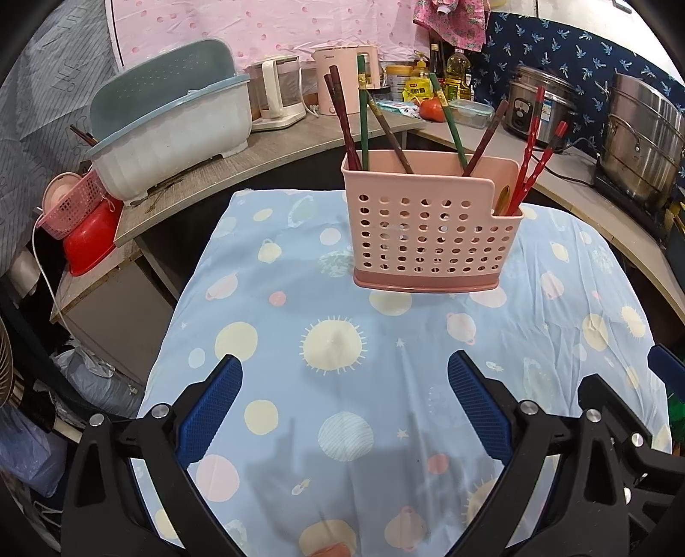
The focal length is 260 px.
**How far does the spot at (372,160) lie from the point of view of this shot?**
Approximately 262 mm.

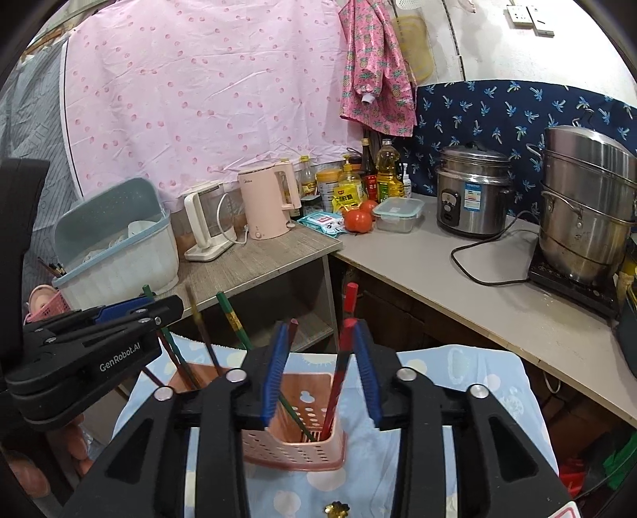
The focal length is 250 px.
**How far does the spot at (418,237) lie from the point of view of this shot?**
Approximately 708 mm.

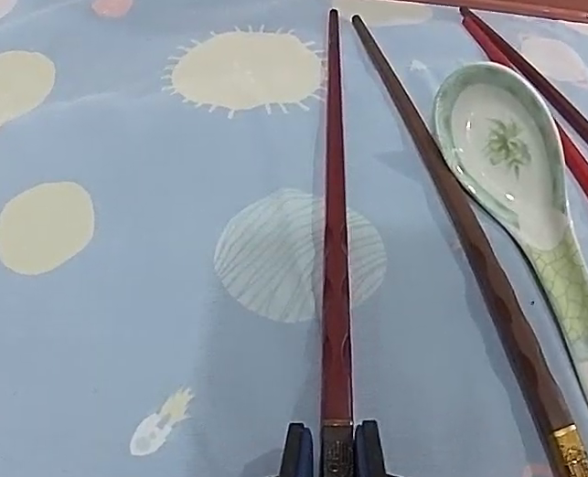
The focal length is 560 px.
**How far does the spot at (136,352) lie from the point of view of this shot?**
Approximately 139 mm.

